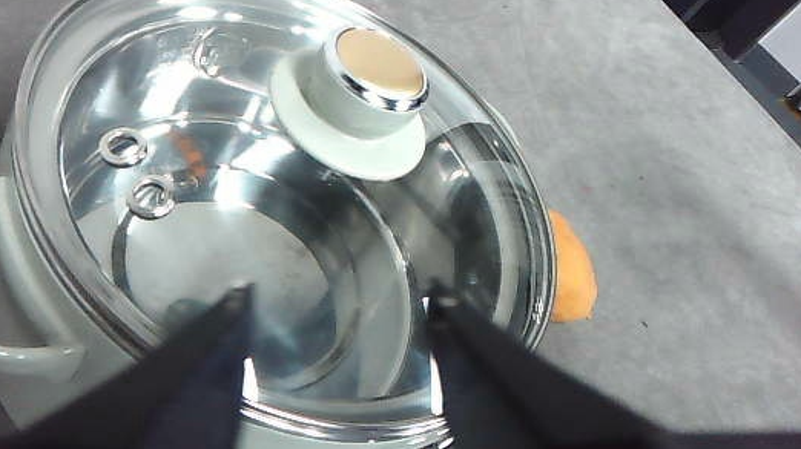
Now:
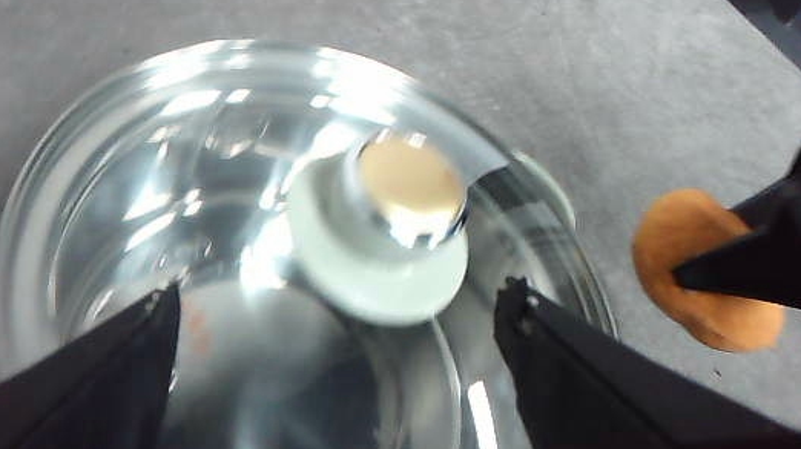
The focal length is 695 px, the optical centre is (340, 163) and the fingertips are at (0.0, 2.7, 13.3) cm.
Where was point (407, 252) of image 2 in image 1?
[374, 123]
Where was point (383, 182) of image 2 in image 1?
[358, 62]
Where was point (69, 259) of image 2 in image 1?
[75, 137]
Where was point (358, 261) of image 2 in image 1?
[333, 131]
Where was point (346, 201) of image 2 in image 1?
[327, 73]
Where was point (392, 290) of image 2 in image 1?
[359, 155]
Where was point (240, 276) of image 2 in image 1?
[215, 196]
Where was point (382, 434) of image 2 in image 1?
[339, 322]
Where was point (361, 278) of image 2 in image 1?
[335, 141]
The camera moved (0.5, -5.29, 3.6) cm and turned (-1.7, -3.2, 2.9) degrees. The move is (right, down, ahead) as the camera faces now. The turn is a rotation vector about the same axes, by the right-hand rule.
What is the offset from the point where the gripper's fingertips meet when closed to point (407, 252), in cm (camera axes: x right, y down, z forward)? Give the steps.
Same point in image 1: (374, 123)
Lens distortion: small
With the camera's turn undone = (374, 123) rotated by (1.7, 3.2, -2.9) degrees = (411, 99)
Shift in y = 99 - 252 = -153 px
Pixels from centre = 99 - 163 = -64 px
Depth = (focal length × move down - pixels from centre × move ahead) / shift = (695 × (-5.29) - (-64) × 3.6) / (-153) = (-3676.55 - (-230.4)) / (-153) = -3446.15 / (-153) = 22.5 cm
Right of the camera = (x - centre x) × depth / focal length = (407 - 340) × 22.5 / 695 = 2.2 cm
Down from the camera = (y - centre y) × depth / focal length = (252 - 163) × 22.5 / 695 = 2.9 cm
Offset = (right, down, depth) - fingertips = (2.2, 2.9, 22.5) - (0.0, 2.7, 13.3) = (2.2, 0.2, 9.2) cm
Is that point where the fingertips would close? no
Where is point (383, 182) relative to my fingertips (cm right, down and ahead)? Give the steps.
Same point in image 1: (358, 62)
Lens distortion: small
With the camera's turn undone = (358, 62) rotated by (1.7, 3.2, -2.9) degrees = (391, 39)
Shift in y = 39 - 182 = -143 px
Pixels from centre = 39 - 163 = -124 px
Depth = (focal length × move down - pixels from centre × move ahead) / shift = (695 × (-5.29) - (-124) × 3.6) / (-143) = (-3676.55 - (-446.4)) / (-143) = -3230.15 / (-143) = 22.6 cm
Right of the camera = (x - centre x) × depth / focal length = (383 - 340) × 22.6 / 695 = 1.4 cm
Down from the camera = (y - centre y) × depth / focal length = (182 - 163) × 22.6 / 695 = 0.6 cm
Offset = (right, down, depth) - fingertips = (1.4, 0.6, 22.6) - (0.0, 2.7, 13.3) = (1.4, -2.1, 9.3) cm
Is that point where the fingertips would close? no
